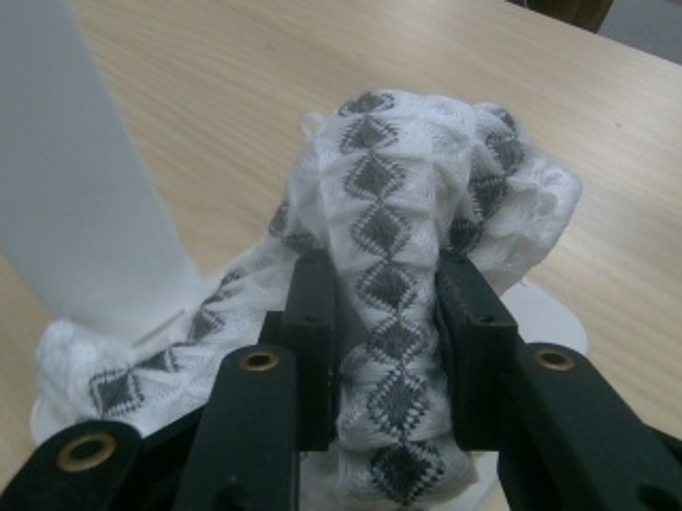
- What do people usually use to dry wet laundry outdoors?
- A clothesline
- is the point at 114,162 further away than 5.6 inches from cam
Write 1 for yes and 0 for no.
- 0
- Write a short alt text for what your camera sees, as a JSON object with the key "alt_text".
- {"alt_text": "A black two-fingered gripper around a bunched white fabric with grey diamonds, above a light wooden surface."}
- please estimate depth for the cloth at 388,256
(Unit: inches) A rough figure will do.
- The camera is 3 inches from the cloth at 388,256.
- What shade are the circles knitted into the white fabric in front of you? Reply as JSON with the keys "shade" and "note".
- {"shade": "dark grey", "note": "The shapes on the fabric are diamonds, not circles."}
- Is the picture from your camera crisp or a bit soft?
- A bit soft and grainy
